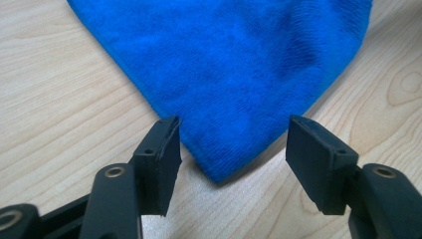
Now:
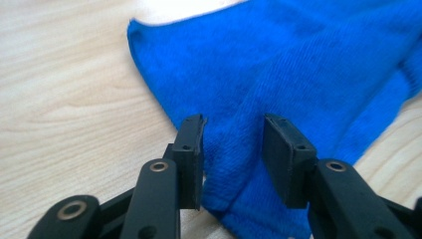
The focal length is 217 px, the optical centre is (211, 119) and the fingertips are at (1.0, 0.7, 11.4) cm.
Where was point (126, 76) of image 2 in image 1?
[64, 16]
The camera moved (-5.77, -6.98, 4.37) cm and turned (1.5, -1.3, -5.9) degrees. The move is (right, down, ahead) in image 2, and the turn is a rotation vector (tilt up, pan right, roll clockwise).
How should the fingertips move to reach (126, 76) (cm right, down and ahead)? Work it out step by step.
In image 1: (64, 16)
Lens distortion: small
Corrected for the turn = (64, 16) rotated by (-1.5, 1.3, 5.9) degrees = (84, 10)
Shift in y = 10 - 76 = -66 px
Pixels from centre = 10 - 119 = -109 px
Depth = (focal length * move down - pixels from centre * move ahead) / shift = (217 * (-6.98) - (-109) * 4.37) / (-66) = (-1514.66 - (-476.33)) / (-66) = -1038.33 / (-66) = 15.7 cm
Right of the camera = (x - centre x) * depth / focal length = (126 - 211) * 15.7 / 217 = -6.1 cm
Down from the camera = (y - centre y) * depth / focal length = (76 - 119) * 15.7 / 217 = -3.1 cm
From the fingertips = (right, down, depth) - fingertips = (-6.1, -3.1, 15.7) - (1.0, 0.7, 11.4) = (-7.1, -3.8, 4.3) cm
Would the fingertips close on that exact spot? no
